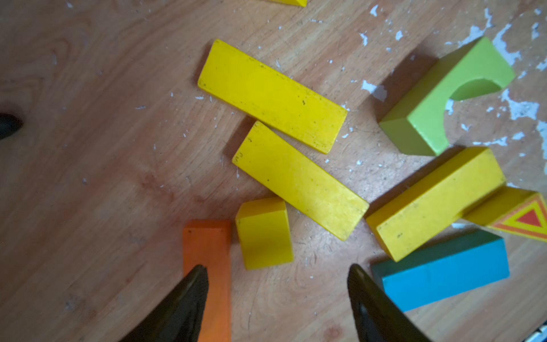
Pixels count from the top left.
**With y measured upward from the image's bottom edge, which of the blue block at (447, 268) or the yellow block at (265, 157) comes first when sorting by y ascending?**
The blue block.

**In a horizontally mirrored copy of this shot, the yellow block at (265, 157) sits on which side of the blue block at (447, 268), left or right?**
Right.

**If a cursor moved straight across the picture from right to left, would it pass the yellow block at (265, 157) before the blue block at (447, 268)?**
No.

